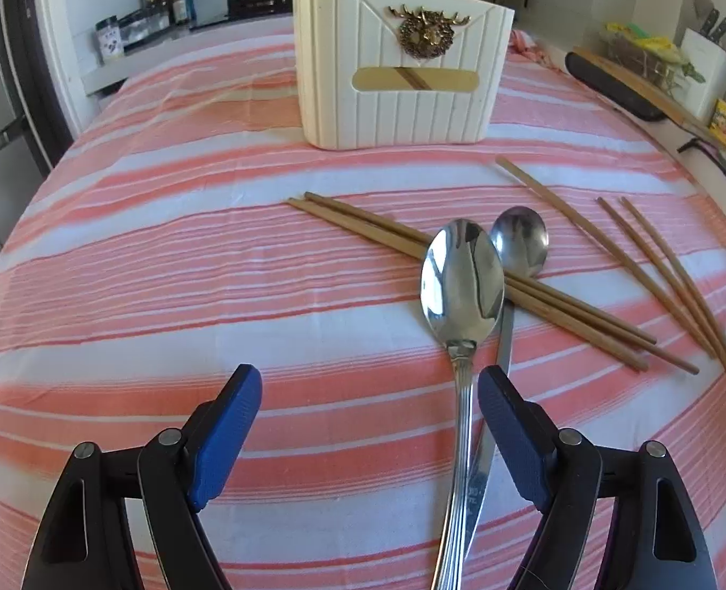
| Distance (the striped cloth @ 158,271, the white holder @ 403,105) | 196 mm |
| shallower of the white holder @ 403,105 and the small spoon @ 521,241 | the small spoon |
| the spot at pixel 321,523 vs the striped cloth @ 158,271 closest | the spot at pixel 321,523 |
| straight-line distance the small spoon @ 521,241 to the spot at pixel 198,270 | 174 mm |
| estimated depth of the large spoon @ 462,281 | 141 mm |
